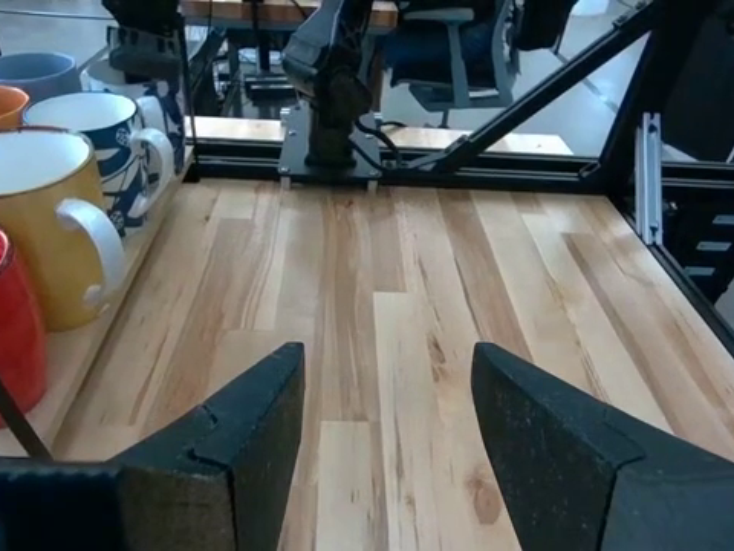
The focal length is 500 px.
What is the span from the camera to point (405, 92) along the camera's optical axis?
229.2cm

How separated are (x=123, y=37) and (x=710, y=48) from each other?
2946 mm

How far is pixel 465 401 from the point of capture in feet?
1.260

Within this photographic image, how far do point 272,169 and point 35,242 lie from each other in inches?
14.01

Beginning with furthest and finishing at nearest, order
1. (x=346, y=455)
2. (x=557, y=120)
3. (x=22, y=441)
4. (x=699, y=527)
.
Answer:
(x=557, y=120), (x=346, y=455), (x=22, y=441), (x=699, y=527)

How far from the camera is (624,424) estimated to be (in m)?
0.070

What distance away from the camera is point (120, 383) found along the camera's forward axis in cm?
36.9

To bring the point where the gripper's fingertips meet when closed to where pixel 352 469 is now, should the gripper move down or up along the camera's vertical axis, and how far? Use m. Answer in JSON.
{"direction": "down", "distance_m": 0.111}

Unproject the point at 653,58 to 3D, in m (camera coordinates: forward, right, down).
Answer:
(0.540, 0.308, -0.233)

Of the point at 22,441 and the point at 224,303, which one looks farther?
the point at 224,303

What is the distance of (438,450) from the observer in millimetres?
349

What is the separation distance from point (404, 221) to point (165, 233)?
0.863ft

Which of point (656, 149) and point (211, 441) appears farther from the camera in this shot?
point (656, 149)

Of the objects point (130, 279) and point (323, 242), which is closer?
point (130, 279)

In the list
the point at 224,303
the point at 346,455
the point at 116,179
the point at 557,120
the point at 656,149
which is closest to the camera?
the point at 346,455

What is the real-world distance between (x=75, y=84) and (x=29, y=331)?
331 mm

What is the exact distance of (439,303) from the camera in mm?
469

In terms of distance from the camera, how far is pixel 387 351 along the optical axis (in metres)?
0.417

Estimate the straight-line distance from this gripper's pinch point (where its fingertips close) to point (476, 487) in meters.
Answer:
0.260

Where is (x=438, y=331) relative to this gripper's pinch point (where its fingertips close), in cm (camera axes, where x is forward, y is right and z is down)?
(33.0, 5.6, 2.9)

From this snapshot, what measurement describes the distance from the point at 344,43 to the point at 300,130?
0.566 ft

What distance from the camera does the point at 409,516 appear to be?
0.311 m

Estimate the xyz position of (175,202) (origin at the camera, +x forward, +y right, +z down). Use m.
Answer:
(0.569, -0.224, -0.085)

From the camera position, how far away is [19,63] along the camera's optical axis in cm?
49.1

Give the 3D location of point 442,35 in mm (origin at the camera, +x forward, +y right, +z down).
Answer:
(1990, 301, -957)

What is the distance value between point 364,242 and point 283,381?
0.456 meters

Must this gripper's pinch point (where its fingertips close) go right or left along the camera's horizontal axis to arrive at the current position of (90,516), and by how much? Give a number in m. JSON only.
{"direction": "left", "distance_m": 0.026}
